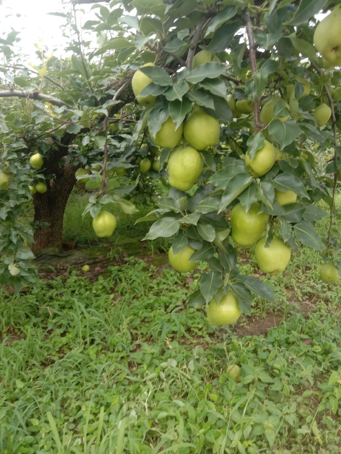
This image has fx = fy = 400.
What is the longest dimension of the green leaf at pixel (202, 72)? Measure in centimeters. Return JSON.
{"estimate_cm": 9.7}
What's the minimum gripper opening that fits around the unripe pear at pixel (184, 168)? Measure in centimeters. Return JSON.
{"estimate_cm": 7.2}
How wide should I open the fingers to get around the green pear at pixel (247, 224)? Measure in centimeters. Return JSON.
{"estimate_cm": 7.2}
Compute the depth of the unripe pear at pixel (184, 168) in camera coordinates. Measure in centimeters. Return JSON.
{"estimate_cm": 85.0}
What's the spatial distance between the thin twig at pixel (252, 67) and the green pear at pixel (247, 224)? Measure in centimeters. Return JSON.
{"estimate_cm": 30.9}
